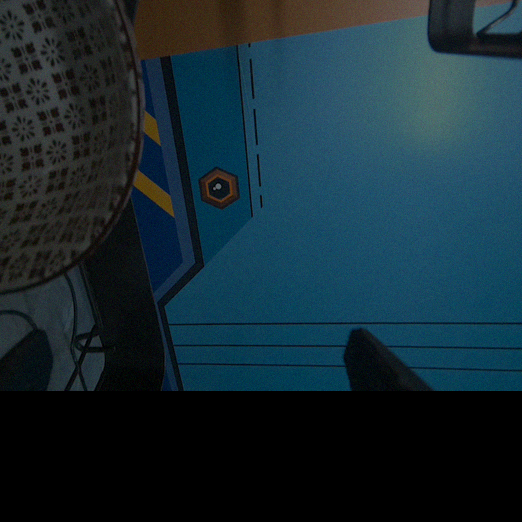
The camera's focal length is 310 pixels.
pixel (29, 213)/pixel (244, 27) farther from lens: pixel (244, 27)
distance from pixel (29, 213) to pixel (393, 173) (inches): 12.7
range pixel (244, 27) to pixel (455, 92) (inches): 7.8
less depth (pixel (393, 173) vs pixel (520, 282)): pixel (393, 173)
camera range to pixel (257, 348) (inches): 17.4
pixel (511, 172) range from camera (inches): 13.6
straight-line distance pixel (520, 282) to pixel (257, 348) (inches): 12.2
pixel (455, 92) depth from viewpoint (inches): 12.1
